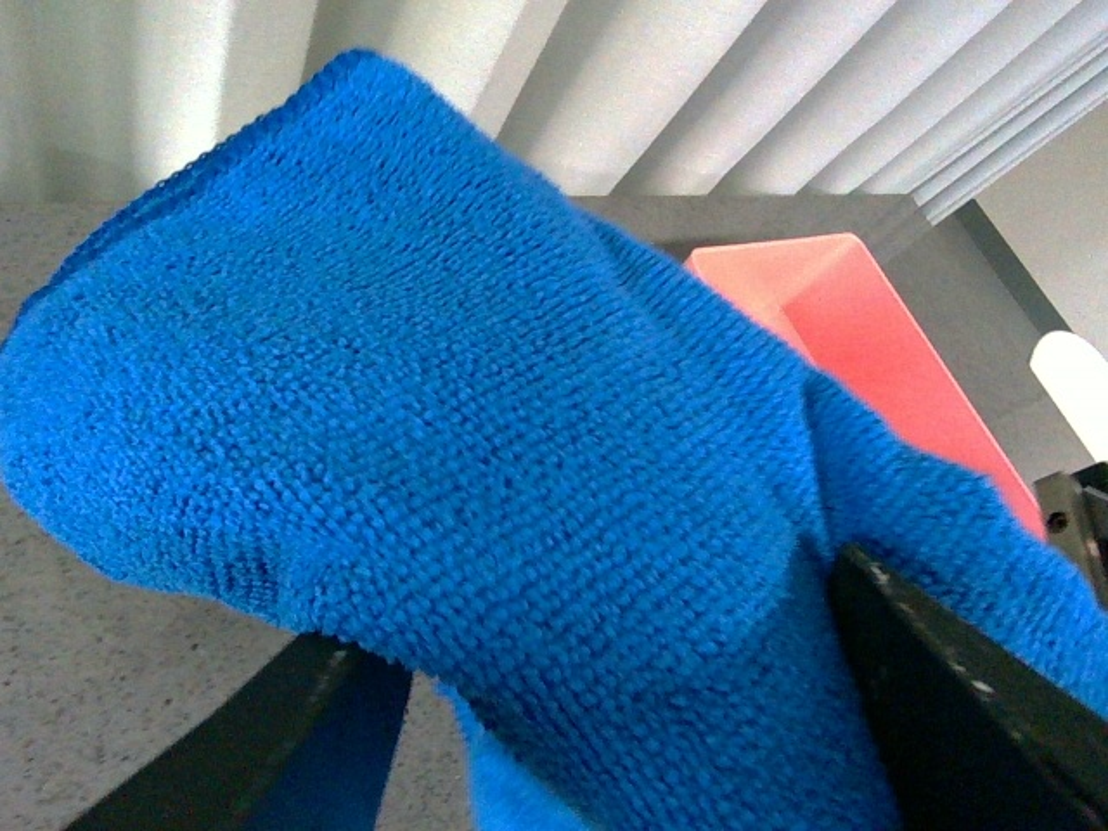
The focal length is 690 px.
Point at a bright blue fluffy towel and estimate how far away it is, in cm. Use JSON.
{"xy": [352, 388], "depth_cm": 8.7}
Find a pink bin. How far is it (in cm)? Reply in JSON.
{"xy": [821, 293], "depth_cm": 68.3}
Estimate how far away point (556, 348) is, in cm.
9.5
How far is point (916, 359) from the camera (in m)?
0.620
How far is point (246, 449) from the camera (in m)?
0.082
